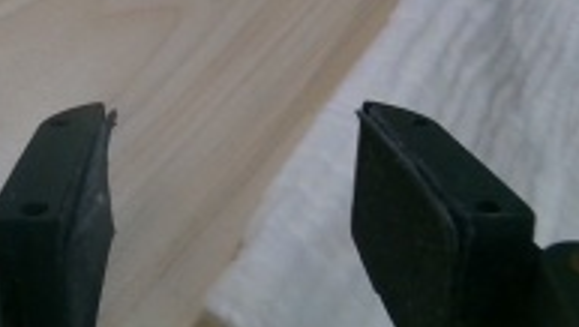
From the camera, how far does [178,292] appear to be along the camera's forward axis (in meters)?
0.142

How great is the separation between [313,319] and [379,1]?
0.132 metres

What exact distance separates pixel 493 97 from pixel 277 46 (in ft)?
0.250

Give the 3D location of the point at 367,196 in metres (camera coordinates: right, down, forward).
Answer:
(0.011, 0.005, 0.101)

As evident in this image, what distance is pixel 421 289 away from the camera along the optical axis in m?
0.084

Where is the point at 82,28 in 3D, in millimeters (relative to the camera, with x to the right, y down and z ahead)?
(-55, -36, 164)

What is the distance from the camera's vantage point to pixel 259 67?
185mm

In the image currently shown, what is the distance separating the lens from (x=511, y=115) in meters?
0.224

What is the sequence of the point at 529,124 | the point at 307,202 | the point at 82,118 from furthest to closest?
the point at 529,124 > the point at 307,202 > the point at 82,118

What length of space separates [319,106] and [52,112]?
76 millimetres

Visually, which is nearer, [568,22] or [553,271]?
[553,271]

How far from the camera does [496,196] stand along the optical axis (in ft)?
0.258

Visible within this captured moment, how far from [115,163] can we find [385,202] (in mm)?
77

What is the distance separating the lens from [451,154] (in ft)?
0.290

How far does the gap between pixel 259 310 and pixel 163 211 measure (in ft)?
0.111

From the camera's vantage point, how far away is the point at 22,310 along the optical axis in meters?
0.071

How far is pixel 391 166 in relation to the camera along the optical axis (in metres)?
0.092

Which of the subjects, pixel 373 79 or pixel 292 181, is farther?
pixel 373 79

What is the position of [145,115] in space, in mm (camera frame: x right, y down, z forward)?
(-36, -12, 160)

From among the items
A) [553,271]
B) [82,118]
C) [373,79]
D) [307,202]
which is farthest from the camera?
[373,79]

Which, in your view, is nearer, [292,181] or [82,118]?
[82,118]

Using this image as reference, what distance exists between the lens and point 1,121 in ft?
0.464

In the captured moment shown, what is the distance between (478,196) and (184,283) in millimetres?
82
